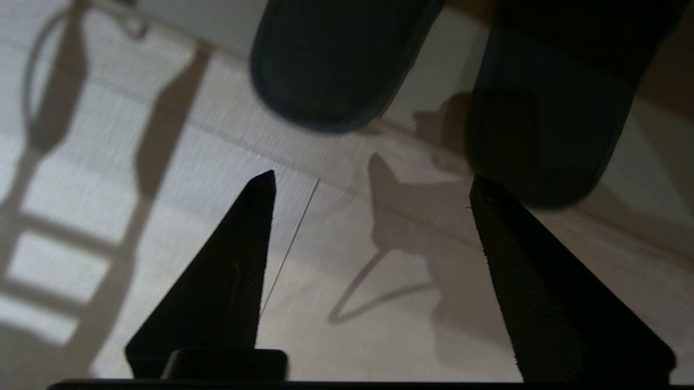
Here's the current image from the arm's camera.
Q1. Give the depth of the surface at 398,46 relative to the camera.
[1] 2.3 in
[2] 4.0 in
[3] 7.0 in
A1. [3]

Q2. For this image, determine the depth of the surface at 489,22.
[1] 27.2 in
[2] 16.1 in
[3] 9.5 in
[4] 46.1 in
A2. [3]

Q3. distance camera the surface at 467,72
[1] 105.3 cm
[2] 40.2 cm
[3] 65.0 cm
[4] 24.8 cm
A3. [4]

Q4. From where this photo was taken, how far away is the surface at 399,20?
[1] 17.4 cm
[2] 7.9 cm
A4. [1]

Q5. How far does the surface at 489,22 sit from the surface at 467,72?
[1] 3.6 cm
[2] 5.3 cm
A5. [1]

